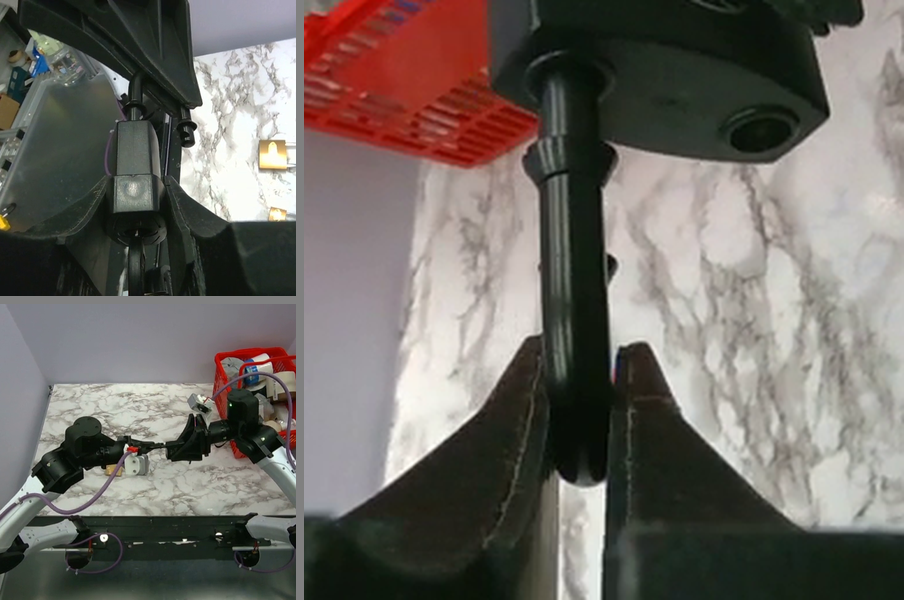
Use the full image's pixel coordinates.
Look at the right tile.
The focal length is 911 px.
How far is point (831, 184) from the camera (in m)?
0.579
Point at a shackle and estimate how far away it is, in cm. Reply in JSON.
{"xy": [574, 262], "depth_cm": 12.1}
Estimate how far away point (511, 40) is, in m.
0.126
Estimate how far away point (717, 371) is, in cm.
59.6
